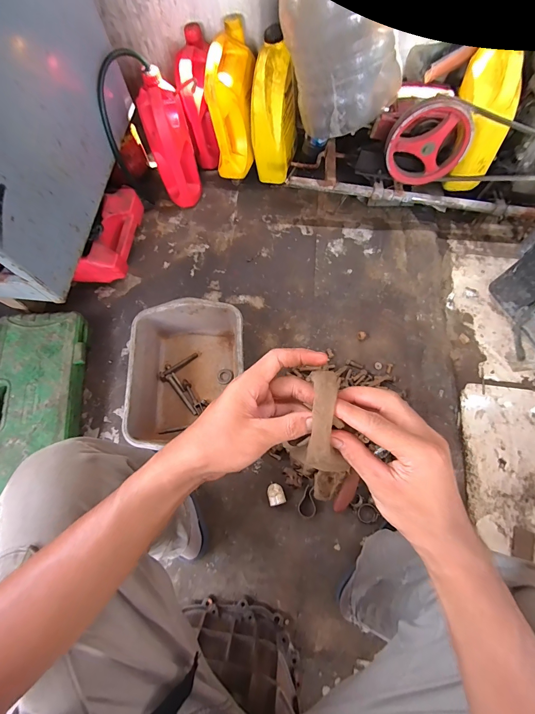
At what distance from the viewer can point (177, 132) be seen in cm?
80.3

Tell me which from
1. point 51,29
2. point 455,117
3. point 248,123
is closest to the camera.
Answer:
point 51,29

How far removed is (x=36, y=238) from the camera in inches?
23.96

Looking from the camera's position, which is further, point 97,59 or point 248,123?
point 248,123

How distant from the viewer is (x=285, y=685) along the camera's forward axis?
0.51 metres

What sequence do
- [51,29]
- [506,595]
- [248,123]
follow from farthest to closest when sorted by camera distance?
[248,123] > [51,29] > [506,595]

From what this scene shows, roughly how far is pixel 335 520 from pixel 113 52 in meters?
1.18

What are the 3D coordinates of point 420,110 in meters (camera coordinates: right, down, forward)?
(0.336, -0.542, 0.690)

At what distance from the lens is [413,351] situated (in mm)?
825

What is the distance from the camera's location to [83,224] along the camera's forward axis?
0.74 metres

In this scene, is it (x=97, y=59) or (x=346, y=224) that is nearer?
(x=97, y=59)

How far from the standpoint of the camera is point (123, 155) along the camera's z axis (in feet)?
2.99

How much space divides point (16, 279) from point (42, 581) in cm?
63.0

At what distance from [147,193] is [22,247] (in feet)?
1.82

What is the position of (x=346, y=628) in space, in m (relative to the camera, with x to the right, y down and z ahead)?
(0.159, 0.548, 0.634)

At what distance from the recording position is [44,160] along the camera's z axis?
0.61 m

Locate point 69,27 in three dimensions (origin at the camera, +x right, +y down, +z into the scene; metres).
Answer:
(-0.386, -0.643, 0.613)

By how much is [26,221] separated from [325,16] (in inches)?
27.41

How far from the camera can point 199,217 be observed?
3.282 feet

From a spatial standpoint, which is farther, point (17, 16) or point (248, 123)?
point (248, 123)

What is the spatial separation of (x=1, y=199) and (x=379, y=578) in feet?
2.89

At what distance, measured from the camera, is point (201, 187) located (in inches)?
40.28

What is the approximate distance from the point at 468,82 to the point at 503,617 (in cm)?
100.6
